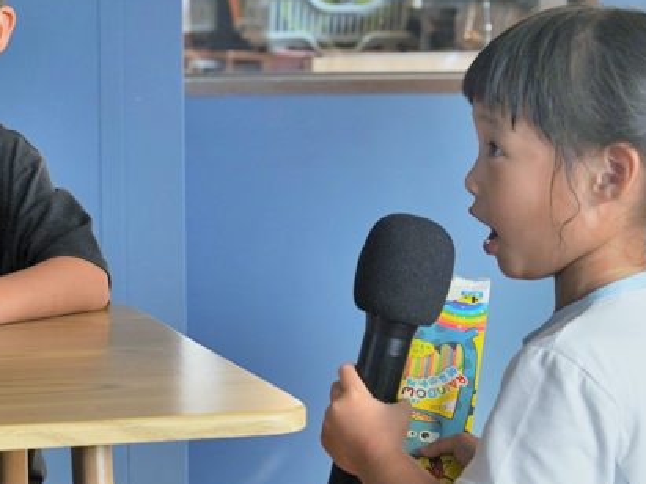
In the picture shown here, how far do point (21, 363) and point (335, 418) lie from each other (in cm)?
26

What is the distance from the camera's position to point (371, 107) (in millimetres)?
2703

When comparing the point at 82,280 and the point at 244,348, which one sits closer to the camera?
the point at 82,280

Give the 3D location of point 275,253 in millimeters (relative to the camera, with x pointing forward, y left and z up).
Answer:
(2673, 98, -24)

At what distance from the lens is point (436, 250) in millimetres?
1034

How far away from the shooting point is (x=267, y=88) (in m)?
2.65

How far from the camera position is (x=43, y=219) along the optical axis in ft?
4.60

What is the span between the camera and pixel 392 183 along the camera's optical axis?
2.71 metres

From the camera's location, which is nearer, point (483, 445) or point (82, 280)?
point (483, 445)

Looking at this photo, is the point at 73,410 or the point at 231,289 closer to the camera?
the point at 73,410

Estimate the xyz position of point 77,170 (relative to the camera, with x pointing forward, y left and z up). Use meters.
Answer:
(2.18, 0.42, 0.12)

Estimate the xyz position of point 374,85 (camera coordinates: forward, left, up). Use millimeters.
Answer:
(2701, -107, 326)

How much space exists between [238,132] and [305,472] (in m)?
0.73

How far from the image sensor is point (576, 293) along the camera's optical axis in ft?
3.65

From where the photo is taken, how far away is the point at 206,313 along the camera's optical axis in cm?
265

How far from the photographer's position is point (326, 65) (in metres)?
2.74

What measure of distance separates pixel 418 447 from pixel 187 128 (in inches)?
61.7

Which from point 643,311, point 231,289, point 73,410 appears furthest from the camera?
point 231,289

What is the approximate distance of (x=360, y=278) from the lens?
1.04 meters

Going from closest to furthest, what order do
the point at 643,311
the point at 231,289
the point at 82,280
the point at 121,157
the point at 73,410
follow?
the point at 73,410, the point at 643,311, the point at 82,280, the point at 121,157, the point at 231,289

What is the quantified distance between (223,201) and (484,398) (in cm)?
70

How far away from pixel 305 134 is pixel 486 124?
1.57m

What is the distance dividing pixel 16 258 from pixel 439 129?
146 centimetres
